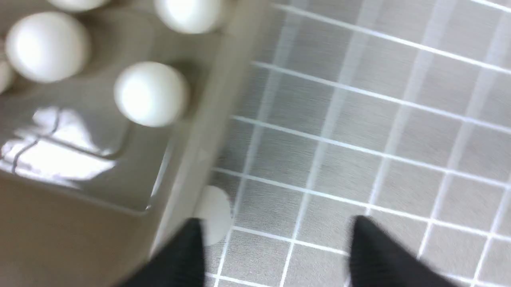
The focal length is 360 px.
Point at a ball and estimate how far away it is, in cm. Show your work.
Location: (151, 87)
Edges: (143, 124), (158, 62)
Span in the image = √((158 − 143)² + (124 − 62)²) = 64 px
Physical span ≈ 3.9 cm
Distance = focal length × physical span / span in the image = 360 × 3.9 / 64 = 21.9 cm
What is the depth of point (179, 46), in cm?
24.6
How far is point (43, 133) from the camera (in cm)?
25.1
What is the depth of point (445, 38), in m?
0.249
